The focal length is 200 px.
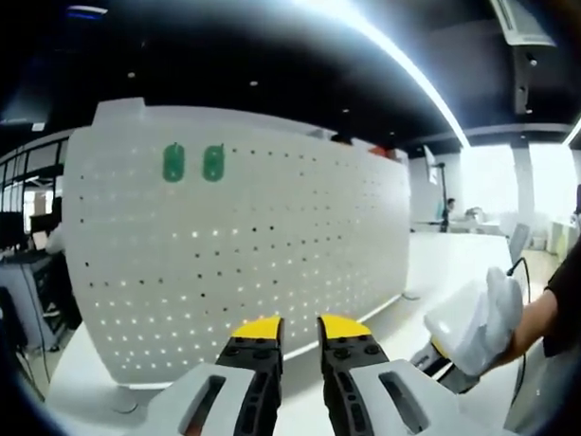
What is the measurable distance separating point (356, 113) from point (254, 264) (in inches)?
136.73

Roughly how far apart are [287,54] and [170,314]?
246.7cm

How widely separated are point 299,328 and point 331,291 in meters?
0.087

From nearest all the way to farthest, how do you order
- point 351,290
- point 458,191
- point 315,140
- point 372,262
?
point 315,140, point 351,290, point 372,262, point 458,191

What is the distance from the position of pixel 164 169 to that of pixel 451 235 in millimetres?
1903

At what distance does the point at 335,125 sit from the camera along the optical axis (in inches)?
130.60

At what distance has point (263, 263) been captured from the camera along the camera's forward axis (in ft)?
0.875

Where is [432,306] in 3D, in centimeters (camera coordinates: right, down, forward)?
(35.9, 22.4, 38.0)

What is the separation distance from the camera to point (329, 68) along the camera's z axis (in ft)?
6.460

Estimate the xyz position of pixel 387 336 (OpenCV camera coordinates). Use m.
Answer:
(0.191, 0.234, 0.317)

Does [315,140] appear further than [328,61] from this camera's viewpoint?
No

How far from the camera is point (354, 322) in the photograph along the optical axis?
0.089 metres

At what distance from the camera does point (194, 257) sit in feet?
0.720

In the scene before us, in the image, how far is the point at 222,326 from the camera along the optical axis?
0.234 metres

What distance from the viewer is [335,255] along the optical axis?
0.338 metres

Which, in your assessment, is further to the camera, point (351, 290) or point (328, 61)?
point (328, 61)

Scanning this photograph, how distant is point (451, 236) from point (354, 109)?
253.0 cm

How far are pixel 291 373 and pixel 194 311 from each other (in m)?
0.179

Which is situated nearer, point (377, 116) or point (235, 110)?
point (235, 110)

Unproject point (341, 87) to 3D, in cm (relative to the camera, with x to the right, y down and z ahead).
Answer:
(69.8, -183.5, 233.5)

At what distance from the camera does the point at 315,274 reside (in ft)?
1.031

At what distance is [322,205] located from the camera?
0.320 m

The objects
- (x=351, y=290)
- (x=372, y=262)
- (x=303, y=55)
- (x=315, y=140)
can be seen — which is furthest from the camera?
(x=303, y=55)
